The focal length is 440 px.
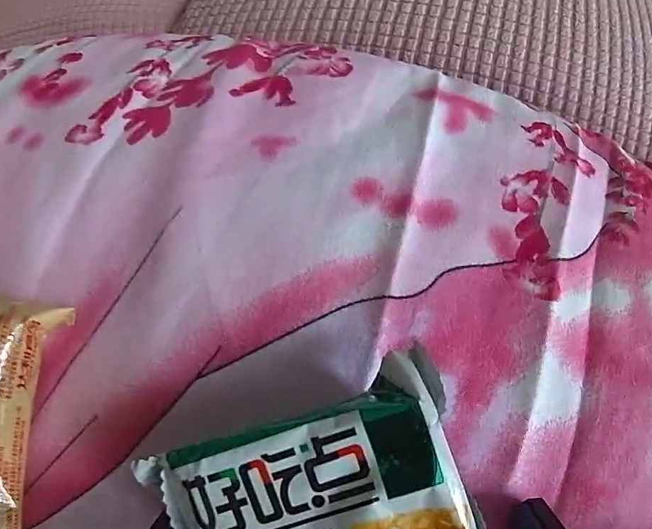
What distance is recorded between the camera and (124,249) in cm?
11.9

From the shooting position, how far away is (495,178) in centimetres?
13.0

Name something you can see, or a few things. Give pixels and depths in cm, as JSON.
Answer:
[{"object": "green pack", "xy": [333, 518], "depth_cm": 6.9}]

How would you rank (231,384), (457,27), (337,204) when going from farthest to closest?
(457,27) → (337,204) → (231,384)

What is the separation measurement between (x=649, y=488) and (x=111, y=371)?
0.15m

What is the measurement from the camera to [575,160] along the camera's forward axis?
13.8cm

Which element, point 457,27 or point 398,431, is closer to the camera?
point 398,431

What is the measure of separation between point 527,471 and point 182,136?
14.2 centimetres

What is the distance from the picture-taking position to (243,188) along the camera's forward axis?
12.6 centimetres

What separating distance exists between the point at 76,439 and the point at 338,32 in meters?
0.18

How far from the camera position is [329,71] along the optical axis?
0.15 metres

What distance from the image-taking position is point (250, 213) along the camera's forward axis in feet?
0.40

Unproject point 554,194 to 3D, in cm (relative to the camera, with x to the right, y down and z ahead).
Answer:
(7.2, -2.7, 12.9)

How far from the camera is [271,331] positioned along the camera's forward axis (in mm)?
108

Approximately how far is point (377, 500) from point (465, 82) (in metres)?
0.15

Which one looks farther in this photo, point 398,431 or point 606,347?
point 606,347

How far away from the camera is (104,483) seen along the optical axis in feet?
0.31

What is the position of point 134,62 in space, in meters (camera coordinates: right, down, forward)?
(-0.079, -0.090, 0.159)
